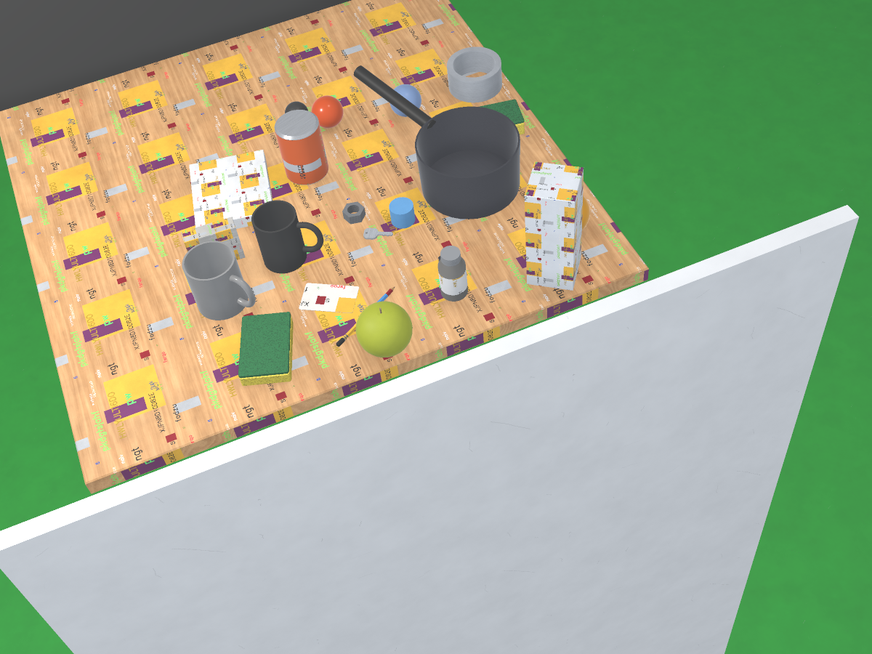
Prompt: What distance is there between the can at (301, 147) and the pot at (461, 155) in meters?
Response: 0.28 m

Prompt: How far off is the spot at pixel (545, 220) from the mug at (285, 241) in meters?
Response: 0.41 m

Prompt: Can you tell how far the pot at (461, 155) is from the camera in meters?
Response: 1.89 m

Prompt: Need the farther of the spot at pixel (25, 107) and the mug at (285, 241) from the camera.
Response: The spot at pixel (25, 107)

Prompt: I'd like the distance from the camera to the can at (301, 147). Use meters.
Response: 1.81 m

Prompt: Which of these two is further from the camera: the spot at pixel (545, 220), the spot at pixel (425, 151)?
Response: The spot at pixel (425, 151)

